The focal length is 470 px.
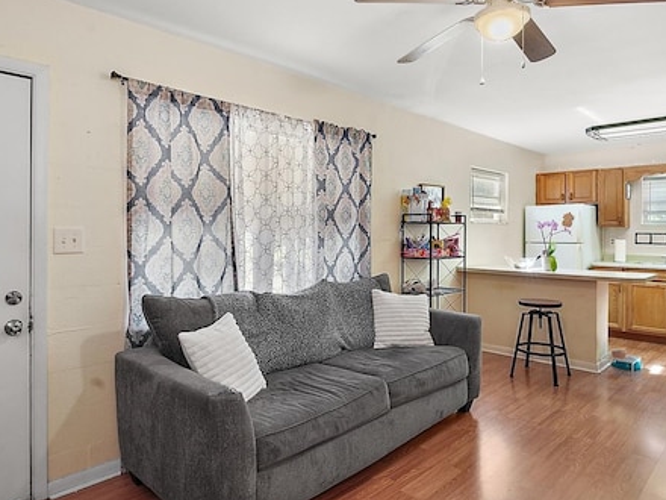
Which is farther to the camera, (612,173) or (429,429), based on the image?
(612,173)

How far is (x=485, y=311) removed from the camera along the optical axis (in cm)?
492

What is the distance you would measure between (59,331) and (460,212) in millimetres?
3915

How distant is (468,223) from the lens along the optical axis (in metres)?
5.23

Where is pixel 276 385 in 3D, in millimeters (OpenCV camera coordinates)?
(-297, 711, 2500)

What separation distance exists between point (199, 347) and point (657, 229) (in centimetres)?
595

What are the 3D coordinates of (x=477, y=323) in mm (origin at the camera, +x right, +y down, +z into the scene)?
(1025, 514, 3287)

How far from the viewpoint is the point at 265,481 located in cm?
197

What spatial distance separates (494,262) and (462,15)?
12.4 feet

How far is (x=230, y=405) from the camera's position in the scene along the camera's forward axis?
1830 mm

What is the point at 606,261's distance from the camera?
20.2ft

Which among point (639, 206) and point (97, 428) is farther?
point (639, 206)

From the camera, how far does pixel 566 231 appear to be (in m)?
5.73

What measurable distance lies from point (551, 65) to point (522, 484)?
266 centimetres

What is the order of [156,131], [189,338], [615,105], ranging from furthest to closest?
1. [615,105]
2. [156,131]
3. [189,338]

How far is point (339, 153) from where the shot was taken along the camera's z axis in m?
3.70

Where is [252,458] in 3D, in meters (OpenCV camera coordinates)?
(-0.32, 0.82, 1.88)

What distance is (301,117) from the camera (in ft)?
11.3

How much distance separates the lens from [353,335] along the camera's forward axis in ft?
10.7

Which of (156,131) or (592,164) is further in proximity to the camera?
(592,164)

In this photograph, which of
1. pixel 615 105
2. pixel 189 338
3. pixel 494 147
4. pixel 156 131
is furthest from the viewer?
pixel 494 147

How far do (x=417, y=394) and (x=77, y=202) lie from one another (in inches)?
84.2

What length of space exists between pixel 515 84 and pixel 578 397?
248cm
